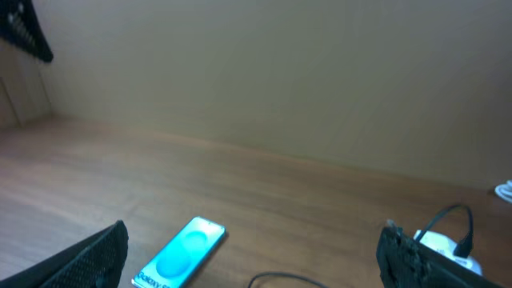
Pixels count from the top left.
Query: teleop check: sideways distance from claw to the phone, in meters?
Result: left 0.123 metres
Query: in gripper frame, up/down to the phone, in meters?
Result: down 0.251 metres
Query: How far forward until the jaws are level with the phone, in meters?
Result: 0.193 metres
